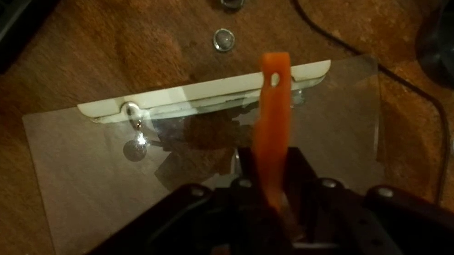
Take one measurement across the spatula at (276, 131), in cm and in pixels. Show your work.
Actual span ~ 1.6 cm
Edges: (253, 130), (289, 133)
Span in pixels = sqrt((289 - 253)**2 + (133 - 130)**2) = 36 px
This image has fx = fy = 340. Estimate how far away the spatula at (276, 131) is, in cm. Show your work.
Depth = focal length * actual span / span in pixels = 340 * 1.6 / 36 = 15.1 cm
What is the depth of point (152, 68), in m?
0.289
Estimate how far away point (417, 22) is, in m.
0.304
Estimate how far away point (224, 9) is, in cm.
29.1
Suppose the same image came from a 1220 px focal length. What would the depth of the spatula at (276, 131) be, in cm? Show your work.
Depth = focal length * actual span / span in pixels = 1220 * 1.6 / 36 = 54.2 cm
